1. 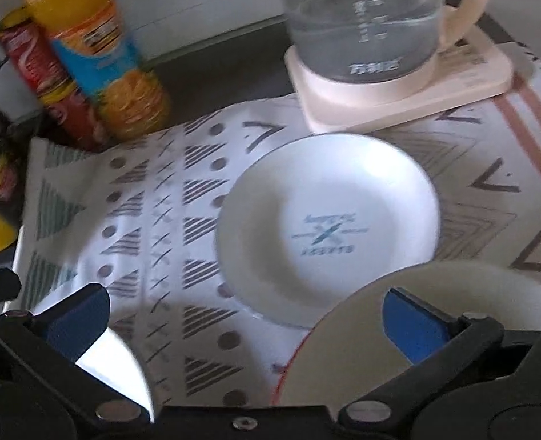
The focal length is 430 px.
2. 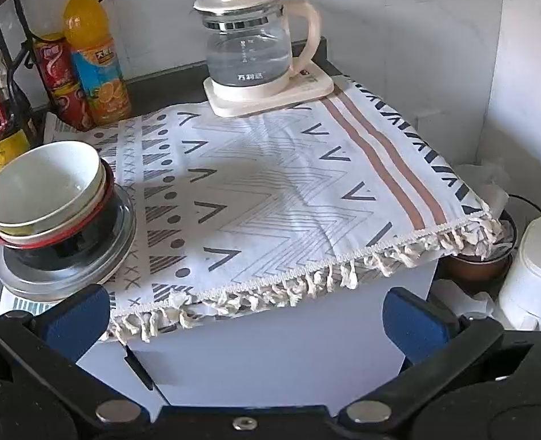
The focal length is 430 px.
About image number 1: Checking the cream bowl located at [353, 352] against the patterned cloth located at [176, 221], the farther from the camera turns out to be the patterned cloth.
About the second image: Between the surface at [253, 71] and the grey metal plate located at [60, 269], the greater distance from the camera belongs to the surface at [253, 71].
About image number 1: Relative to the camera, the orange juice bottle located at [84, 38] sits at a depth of 36.1 centimeters.
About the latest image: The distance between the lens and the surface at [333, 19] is 84.9 centimeters.
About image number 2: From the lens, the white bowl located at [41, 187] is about 48.4 centimeters away.
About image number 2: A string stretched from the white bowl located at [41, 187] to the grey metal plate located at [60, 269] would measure 11.9 centimeters.
